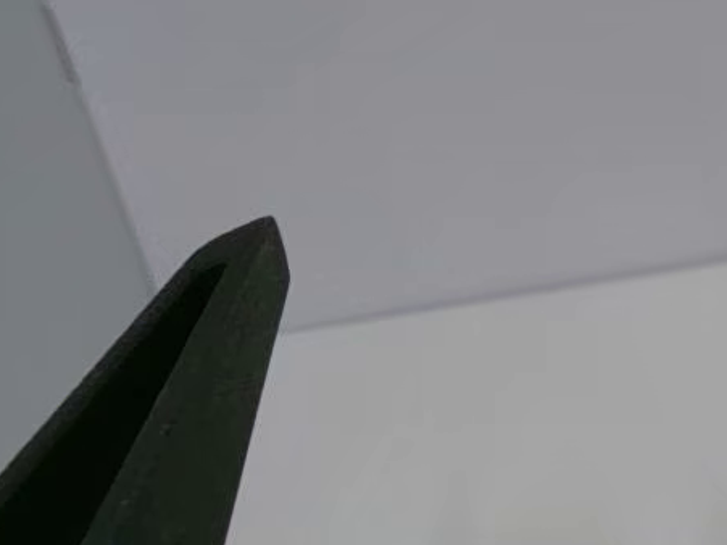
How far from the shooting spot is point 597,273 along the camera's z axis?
0.654 meters

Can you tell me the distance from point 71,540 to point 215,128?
0.580m

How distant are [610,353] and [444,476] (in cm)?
12.7

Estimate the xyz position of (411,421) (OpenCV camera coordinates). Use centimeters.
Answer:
(2.7, 7.9, 56.1)

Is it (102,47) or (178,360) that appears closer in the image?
(178,360)

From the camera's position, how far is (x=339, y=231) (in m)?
0.672

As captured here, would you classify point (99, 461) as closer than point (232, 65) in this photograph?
Yes

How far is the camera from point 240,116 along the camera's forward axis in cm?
65.2

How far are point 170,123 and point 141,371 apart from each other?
1.885 feet

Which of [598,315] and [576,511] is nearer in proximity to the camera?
[576,511]

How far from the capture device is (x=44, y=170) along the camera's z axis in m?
0.602

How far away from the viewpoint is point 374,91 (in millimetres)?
631

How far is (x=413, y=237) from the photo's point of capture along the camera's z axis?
665 mm

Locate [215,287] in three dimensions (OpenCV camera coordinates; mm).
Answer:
(-14, 2, 113)

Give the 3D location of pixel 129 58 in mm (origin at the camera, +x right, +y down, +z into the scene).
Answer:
(-129, -123, 649)

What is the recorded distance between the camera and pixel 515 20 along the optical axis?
59.9 centimetres

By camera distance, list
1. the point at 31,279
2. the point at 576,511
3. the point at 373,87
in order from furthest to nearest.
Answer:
the point at 373,87 > the point at 31,279 > the point at 576,511

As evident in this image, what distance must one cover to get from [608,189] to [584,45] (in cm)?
9.0

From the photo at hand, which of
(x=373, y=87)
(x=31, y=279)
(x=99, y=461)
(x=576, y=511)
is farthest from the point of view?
(x=373, y=87)

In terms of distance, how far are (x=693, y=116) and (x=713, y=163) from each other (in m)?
0.032

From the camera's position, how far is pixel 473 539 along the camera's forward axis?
453 mm

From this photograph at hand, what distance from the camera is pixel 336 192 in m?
0.662

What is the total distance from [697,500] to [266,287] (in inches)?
14.08
